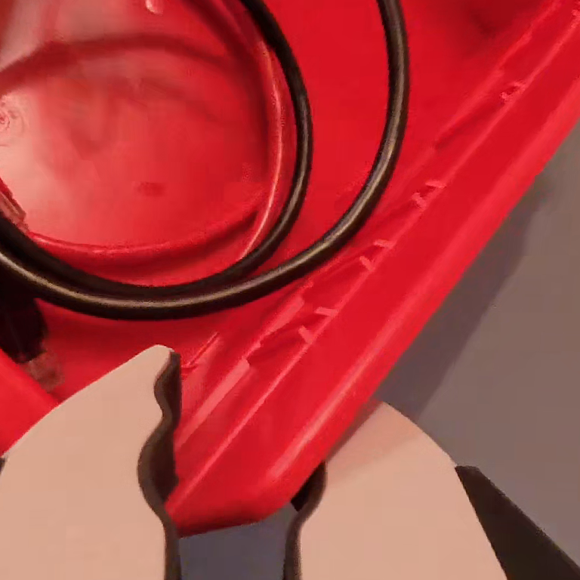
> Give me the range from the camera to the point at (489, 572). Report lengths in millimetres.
roughly 74 mm
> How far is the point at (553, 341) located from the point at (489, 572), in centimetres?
roughly 21.5 cm
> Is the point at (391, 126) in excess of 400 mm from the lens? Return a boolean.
false
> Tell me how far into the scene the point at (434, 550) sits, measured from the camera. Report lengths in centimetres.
roughly 7.7 cm
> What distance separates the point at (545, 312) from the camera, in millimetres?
roughly 275 mm
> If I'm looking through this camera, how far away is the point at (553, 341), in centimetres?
roughly 27.1 cm
